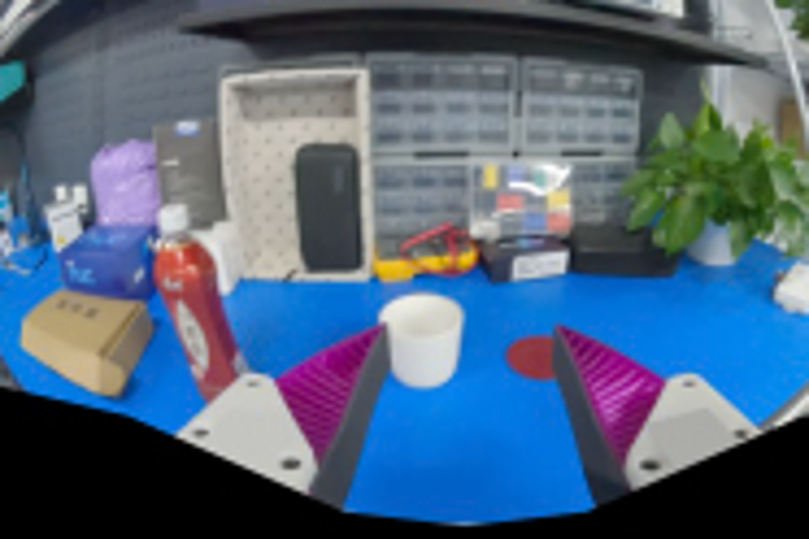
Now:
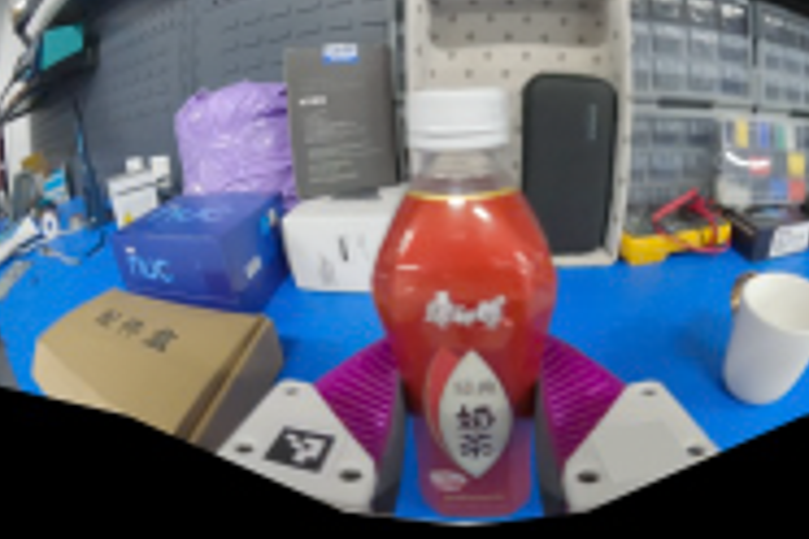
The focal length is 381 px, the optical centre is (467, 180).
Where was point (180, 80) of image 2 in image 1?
[93, 122]
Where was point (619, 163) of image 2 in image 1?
[362, 207]
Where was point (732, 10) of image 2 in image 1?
[493, 71]
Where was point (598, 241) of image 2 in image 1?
[356, 263]
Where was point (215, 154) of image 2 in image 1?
[116, 196]
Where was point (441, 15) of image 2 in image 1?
[251, 98]
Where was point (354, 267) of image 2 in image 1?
hidden
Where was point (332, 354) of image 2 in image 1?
hidden
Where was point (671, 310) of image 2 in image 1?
hidden
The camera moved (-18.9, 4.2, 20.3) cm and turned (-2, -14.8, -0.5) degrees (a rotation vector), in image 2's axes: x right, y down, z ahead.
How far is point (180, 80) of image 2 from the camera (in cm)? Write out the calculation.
In image 1: (93, 122)
Lens distortion: too large to triangulate
Depth ≈ 70.6 cm
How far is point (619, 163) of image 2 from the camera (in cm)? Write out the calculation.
In image 1: (362, 207)
Lens distortion: too large to triangulate
Depth ≈ 42.1 cm
